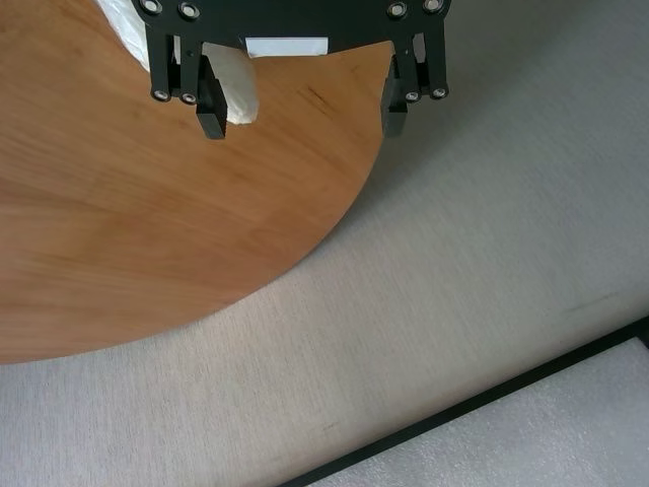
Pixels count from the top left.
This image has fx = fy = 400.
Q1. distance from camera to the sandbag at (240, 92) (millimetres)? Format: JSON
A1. {"result_mm": 235}

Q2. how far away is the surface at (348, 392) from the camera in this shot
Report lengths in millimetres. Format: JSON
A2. {"result_mm": 472}

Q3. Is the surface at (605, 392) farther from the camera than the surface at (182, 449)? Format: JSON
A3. {"result": false}

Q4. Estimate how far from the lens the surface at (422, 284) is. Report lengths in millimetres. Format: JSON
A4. {"result_mm": 490}

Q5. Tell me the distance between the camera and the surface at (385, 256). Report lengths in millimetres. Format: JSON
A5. {"result_mm": 521}

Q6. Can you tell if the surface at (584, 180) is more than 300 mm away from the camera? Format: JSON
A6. {"result": true}

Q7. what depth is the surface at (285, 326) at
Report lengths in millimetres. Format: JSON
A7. {"result_mm": 533}

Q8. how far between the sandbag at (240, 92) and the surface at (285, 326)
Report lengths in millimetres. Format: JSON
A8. {"result_mm": 361}

